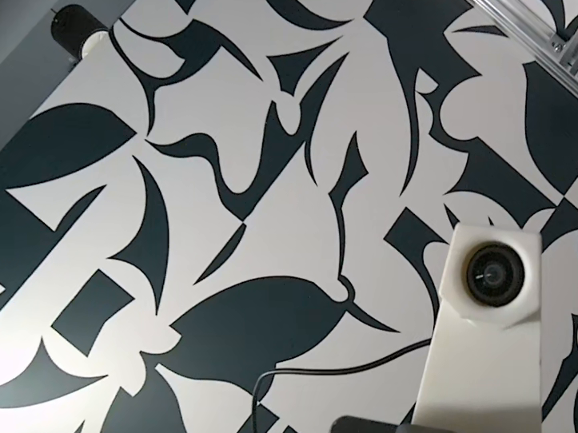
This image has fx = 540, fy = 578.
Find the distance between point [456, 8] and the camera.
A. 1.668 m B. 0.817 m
B.
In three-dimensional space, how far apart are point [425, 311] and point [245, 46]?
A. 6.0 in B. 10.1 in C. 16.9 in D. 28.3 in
C.
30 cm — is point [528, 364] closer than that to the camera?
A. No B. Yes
B.
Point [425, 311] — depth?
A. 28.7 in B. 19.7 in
A.
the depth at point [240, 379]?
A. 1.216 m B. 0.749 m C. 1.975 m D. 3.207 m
B.
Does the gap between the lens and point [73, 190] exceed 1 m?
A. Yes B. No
B.
